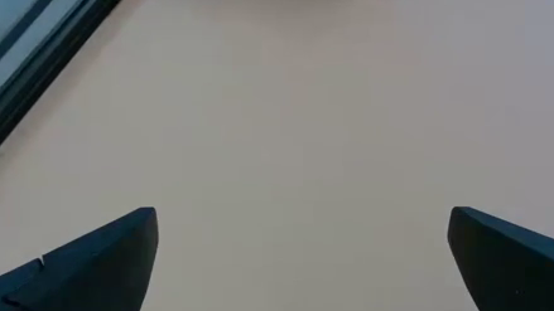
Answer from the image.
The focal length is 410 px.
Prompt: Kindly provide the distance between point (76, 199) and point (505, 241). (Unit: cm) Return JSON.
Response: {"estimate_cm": 28.8}

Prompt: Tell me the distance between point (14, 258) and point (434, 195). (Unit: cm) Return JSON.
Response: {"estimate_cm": 29.2}

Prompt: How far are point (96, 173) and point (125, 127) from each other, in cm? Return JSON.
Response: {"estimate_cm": 4.2}

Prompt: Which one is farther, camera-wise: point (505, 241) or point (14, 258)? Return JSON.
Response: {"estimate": "point (14, 258)"}

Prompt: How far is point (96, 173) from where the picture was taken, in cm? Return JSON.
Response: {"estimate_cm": 30.4}

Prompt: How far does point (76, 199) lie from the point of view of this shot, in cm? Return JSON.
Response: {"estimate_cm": 29.7}

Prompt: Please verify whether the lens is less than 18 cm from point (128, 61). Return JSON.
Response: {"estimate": false}

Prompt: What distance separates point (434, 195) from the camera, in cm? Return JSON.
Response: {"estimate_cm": 26.6}

